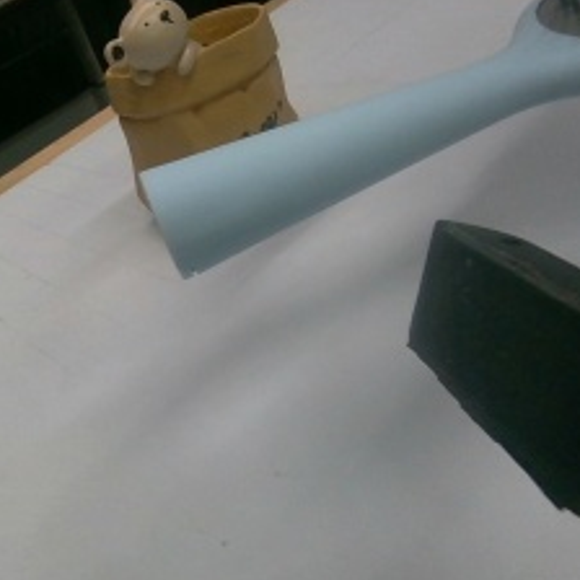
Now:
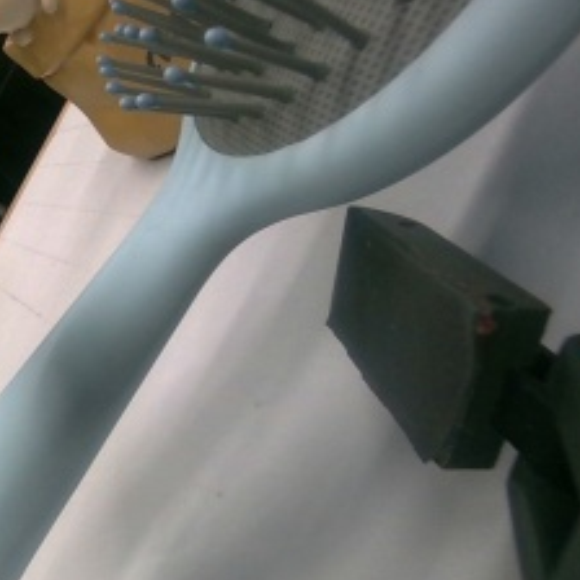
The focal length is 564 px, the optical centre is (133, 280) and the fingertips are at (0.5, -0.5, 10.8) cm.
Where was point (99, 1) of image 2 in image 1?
[223, 87]
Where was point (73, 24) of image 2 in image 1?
[191, 93]
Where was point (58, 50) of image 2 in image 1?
[164, 104]
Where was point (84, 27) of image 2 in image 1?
[197, 99]
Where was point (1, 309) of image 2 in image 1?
out of view
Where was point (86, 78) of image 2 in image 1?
[171, 139]
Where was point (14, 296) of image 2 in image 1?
out of view
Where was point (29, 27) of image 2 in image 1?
[155, 74]
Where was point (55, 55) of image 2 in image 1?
[158, 107]
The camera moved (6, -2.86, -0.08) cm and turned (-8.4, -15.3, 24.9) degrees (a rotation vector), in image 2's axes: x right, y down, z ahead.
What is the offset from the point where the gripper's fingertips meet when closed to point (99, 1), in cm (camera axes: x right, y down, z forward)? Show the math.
In image 1: (223, 87)
Lens distortion: small
Without the rotation = (223, 87) rotated by (8.4, 15.3, -24.9) degrees = (270, -83)
Disparity in x = 270 - 99 = 171 px
Pixels from centre = 270 - 133 = 137 px
Depth = (focal length · move right - pixels from centre · move ahead) / disparity = (564 · 6 - 137 · (-0.08)) / 171 = (3384 - (-10.96)) / 171 = 3394.96 / 171 = 19.9 cm
Right of the camera = (x - centre x) · depth / focal length = (99 - 133) · 19.9 / 564 = -1.2 cm
Down from the camera = (y - centre y) · depth / focal length = (1 - 280) · 19.9 / 564 = -9.8 cm
Offset = (right, down, depth) - fingertips = (-1.2, -9.8, 19.9) - (0.5, -0.5, 10.8) = (-1.7, -9.3, 9.1) cm
Between the fingers? no
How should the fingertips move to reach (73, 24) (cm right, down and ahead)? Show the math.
In image 1: (191, 93)
Lens distortion: small
Without the rotation = (191, 93) rotated by (8.4, 15.3, -24.9) degrees = (240, -56)
Disparity in x = 240 - 73 = 167 px
Pixels from centre = 240 - 133 = 107 px
Depth = (focal length · move right - pixels from centre · move ahead) / disparity = (564 · 6 - 107 · (-0.08)) / 167 = (3384 - (-8.56)) / 167 = 3392.56 / 167 = 20.3 cm
Right of the camera = (x - centre x) · depth / focal length = (73 - 133) · 20.3 / 564 = -2.2 cm
Down from the camera = (y - centre y) · depth / focal length = (24 - 280) · 20.3 / 564 = -9.2 cm
Offset = (right, down, depth) - fingertips = (-2.2, -9.2, 20.3) - (0.5, -0.5, 10.8) = (-2.7, -8.7, 9.5) cm
Between the fingers? no
